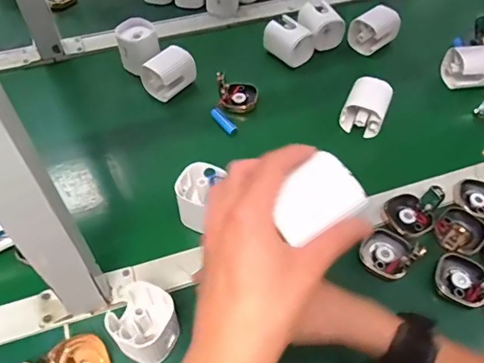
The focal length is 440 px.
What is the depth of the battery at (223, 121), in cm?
62.7
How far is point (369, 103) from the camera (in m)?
0.588
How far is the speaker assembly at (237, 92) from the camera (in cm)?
64.8
